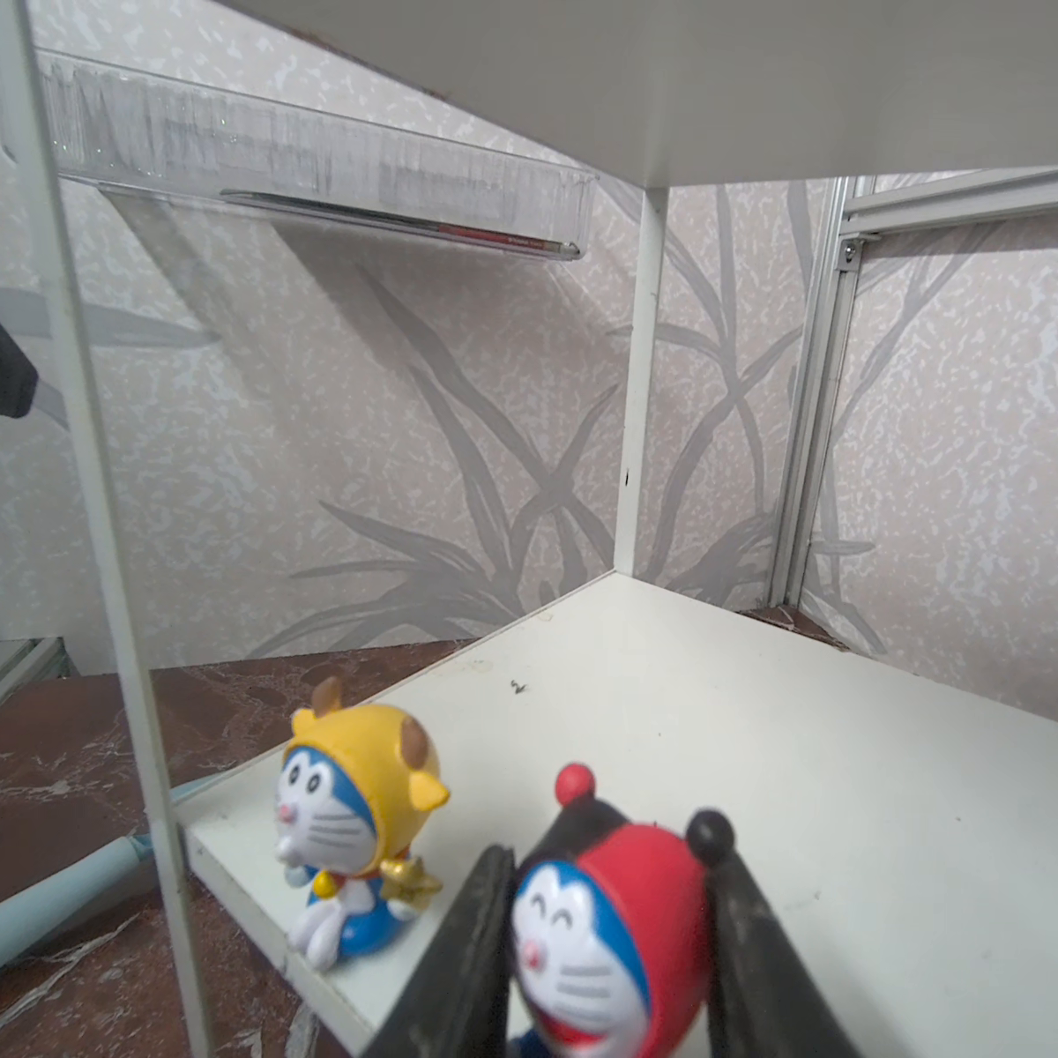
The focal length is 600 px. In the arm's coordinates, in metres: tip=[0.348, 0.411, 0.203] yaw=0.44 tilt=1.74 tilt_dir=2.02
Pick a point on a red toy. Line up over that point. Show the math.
Red toy: at (606, 924)
Where the gripper would land: (594, 873)
Error right in the image ≈ 0.001 m
Error up in the image ≈ -0.019 m
Image right, in the arm's axes = (cos(yaw), sin(yaw)) = (cos(0.44), sin(0.44)) = (0.905, 0.426)
Image up, in the arm's axes = (-sin(yaw), cos(yaw)) = (-0.426, 0.905)
Move = error right × image right + error up × image up = 0.001 × (0.905, 0.426) + (-0.019) × (-0.426, 0.905) = (0.009, -0.017) m
New position = tip + move = (0.348, 0.411) + (0.009, -0.017) = (0.357, 0.394) m
Length of the move = √(0.009² + (-0.017)²) = 0.019 m
Lined up before the move (within 0.02 m)? 0.019 < 0.02, so yes
